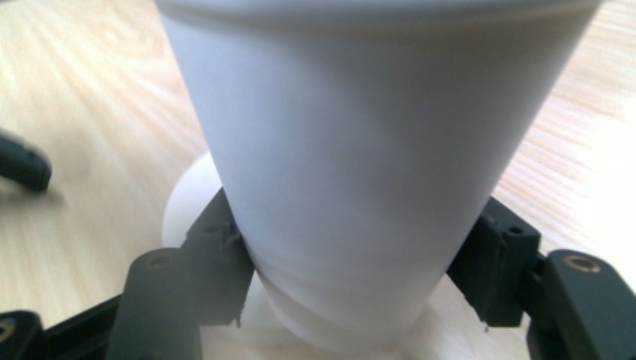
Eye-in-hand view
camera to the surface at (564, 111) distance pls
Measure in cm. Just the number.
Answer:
19
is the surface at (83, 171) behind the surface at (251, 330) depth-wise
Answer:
yes
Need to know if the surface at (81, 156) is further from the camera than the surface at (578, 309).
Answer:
yes
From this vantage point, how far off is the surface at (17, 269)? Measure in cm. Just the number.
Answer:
14
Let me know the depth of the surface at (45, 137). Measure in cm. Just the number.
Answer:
19
